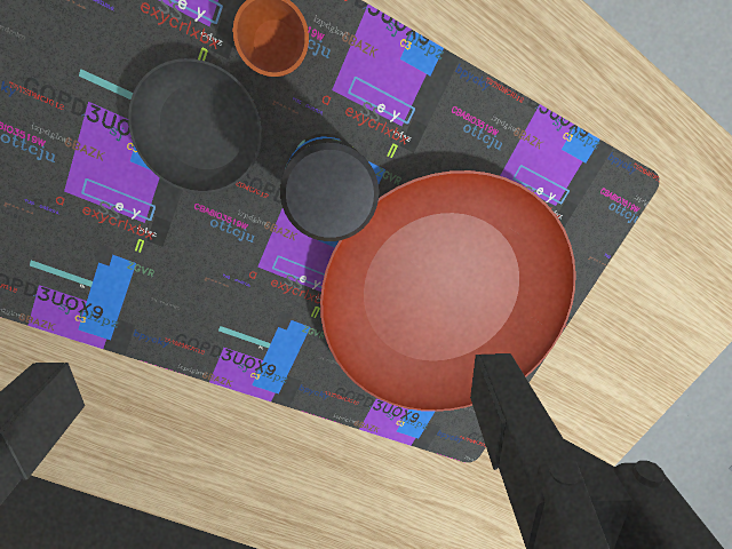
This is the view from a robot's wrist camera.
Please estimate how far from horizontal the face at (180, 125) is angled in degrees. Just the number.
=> 0
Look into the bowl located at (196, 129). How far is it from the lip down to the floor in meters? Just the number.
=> 0.022
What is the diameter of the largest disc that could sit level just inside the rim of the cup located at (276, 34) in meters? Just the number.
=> 0.049
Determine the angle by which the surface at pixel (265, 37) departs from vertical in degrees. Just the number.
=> 90
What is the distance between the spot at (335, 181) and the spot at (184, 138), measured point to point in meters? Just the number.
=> 0.169
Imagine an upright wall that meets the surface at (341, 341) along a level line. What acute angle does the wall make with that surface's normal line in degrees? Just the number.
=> 39
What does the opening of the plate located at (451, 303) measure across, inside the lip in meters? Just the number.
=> 0.250
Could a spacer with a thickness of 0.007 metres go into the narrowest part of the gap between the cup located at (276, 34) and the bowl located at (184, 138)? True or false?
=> true
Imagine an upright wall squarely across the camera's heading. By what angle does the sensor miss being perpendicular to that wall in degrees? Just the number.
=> 21
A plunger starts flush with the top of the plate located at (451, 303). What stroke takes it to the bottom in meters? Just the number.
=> 0.030
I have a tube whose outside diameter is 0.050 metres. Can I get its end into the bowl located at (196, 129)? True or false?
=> true
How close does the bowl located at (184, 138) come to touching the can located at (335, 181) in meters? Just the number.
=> 0.025
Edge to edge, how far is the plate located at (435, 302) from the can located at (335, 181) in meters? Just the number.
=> 0.011
